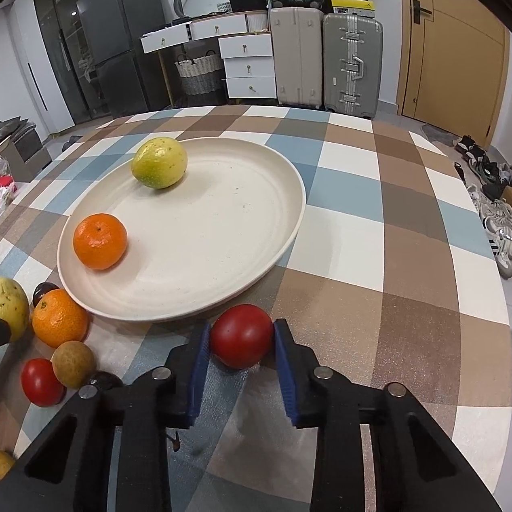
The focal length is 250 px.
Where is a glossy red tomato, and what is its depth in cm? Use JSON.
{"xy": [243, 332], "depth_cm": 10.8}
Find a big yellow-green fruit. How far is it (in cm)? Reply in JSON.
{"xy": [160, 162], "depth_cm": 18.7}
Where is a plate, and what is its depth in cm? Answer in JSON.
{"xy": [205, 237], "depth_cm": 17.7}
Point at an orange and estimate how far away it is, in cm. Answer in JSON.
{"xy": [99, 237], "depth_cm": 14.9}
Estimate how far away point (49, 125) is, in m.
2.077
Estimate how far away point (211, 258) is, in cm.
16.5
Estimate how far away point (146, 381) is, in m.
0.072
